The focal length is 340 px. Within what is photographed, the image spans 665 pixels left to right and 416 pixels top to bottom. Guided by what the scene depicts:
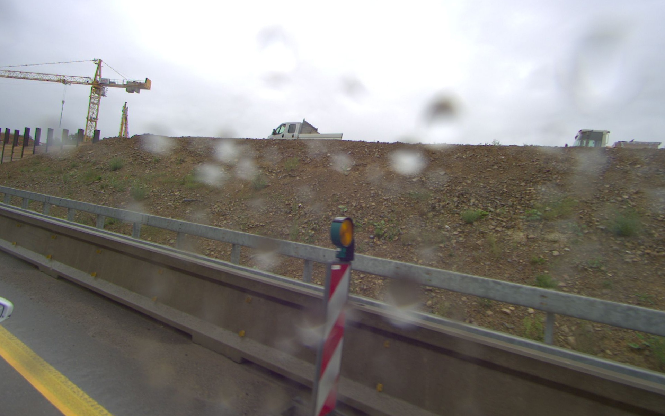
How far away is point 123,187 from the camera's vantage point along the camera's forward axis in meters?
14.8

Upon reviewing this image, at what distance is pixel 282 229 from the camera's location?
979 centimetres

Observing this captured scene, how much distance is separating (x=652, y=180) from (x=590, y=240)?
139 inches

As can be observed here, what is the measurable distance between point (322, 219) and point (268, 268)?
9.26 ft

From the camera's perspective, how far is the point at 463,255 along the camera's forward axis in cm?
772

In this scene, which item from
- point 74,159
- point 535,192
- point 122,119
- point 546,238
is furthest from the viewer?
point 122,119

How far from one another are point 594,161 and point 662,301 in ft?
20.8

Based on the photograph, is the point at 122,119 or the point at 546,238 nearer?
the point at 546,238

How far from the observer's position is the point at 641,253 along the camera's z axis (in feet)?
23.3

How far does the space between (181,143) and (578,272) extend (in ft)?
68.5

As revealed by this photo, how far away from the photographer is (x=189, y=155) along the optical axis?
1829 centimetres

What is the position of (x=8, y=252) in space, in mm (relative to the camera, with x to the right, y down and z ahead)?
(-6094, 642, 6407)

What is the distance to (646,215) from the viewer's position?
7632mm

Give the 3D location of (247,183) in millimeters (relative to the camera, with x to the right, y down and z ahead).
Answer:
(-3492, -1297, 13814)

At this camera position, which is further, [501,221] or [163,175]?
[163,175]

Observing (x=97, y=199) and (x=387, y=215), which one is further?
(x=97, y=199)

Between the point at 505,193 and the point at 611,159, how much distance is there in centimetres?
381

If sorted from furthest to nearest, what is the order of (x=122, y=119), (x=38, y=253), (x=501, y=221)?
(x=122, y=119)
(x=501, y=221)
(x=38, y=253)

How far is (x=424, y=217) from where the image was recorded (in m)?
9.63

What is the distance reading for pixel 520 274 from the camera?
273 inches

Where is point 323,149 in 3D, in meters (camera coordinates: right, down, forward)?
(-0.47, -2.99, 15.60)

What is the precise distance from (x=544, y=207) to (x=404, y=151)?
20.2 ft

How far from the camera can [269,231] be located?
980 centimetres
